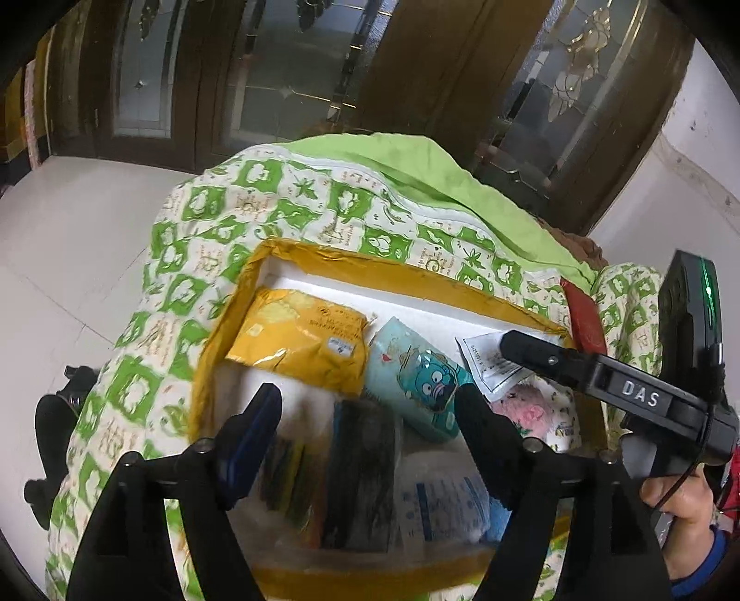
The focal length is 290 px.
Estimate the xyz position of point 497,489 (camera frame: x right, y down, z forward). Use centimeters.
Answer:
(3.8, 5.2, 6.5)

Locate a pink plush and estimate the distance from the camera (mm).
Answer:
(527, 406), 161 mm

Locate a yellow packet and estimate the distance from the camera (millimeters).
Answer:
[300, 340], 139 millimeters

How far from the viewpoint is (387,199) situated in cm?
26.3

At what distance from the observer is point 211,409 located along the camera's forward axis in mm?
110

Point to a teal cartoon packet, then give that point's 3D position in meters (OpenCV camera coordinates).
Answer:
[416,375], at (0.030, 0.040, 0.173)

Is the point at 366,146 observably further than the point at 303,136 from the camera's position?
No

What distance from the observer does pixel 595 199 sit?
779 millimetres

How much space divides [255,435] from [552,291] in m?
0.36

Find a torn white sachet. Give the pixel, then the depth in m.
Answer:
(486, 365), 0.202 m

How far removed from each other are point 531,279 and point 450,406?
0.23m

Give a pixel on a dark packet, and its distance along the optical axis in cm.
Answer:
(361, 467), 12.2 cm

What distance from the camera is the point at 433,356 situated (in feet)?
0.60

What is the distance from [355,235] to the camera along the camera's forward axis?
246 mm

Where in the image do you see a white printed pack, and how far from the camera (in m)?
(439, 504), 0.118 m

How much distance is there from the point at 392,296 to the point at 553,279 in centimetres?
24.8

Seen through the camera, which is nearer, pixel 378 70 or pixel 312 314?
pixel 312 314

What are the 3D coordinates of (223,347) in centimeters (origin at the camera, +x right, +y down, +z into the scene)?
(-7.2, 1.8, 12.6)

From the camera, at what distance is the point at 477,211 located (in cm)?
31.1

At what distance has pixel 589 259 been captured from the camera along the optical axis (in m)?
0.48

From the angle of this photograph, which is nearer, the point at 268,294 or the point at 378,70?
the point at 268,294

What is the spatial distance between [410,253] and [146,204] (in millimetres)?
1124

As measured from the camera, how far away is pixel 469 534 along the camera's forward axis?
110 millimetres
